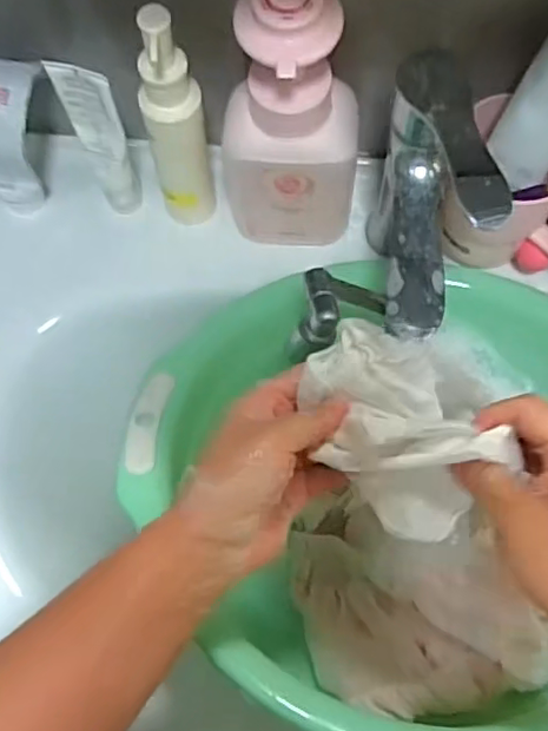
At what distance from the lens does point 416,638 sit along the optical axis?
1.470ft

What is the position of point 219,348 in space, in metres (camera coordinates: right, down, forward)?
(-0.039, -0.011, 0.505)

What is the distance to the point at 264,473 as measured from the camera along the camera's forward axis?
305 mm

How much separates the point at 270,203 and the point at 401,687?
0.353 m

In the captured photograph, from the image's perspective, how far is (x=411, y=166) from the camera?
1.496 feet

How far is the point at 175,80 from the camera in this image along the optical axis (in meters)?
0.457

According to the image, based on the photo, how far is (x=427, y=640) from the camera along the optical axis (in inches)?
17.62

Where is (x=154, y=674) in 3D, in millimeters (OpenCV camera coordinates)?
(-54, 139, 294)

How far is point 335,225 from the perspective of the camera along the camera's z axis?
0.554m

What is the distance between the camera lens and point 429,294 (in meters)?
0.424

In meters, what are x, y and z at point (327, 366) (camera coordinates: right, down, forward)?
(0.027, 0.001, 0.350)

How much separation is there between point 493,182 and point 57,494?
40.3 cm

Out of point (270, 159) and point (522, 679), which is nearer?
point (522, 679)

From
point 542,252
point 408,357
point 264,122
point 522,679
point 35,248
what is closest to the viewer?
point 408,357

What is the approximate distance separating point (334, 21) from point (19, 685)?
374 millimetres

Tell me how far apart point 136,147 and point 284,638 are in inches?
15.94

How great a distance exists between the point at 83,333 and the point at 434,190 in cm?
30.5

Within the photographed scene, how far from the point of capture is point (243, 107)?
475 millimetres

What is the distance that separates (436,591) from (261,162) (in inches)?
12.39

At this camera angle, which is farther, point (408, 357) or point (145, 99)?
point (145, 99)

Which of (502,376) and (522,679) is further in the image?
(502,376)

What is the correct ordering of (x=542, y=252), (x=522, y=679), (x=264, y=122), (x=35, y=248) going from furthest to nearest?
1. (x=35, y=248)
2. (x=542, y=252)
3. (x=264, y=122)
4. (x=522, y=679)

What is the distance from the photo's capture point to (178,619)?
295 millimetres
